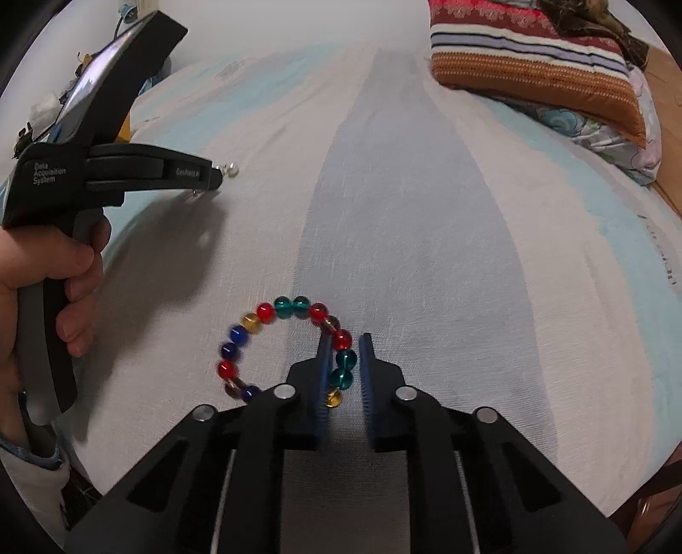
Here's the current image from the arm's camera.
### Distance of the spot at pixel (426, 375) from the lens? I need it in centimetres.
The depth is 12.3 cm.

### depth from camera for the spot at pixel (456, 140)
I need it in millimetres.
The camera is 287 mm from the spot at pixel (456, 140).

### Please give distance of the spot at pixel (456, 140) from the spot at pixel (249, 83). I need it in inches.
Around 23.3 in, point to point.

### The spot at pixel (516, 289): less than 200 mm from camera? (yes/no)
yes

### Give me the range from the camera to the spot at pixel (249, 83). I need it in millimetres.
Looks like 532 mm.

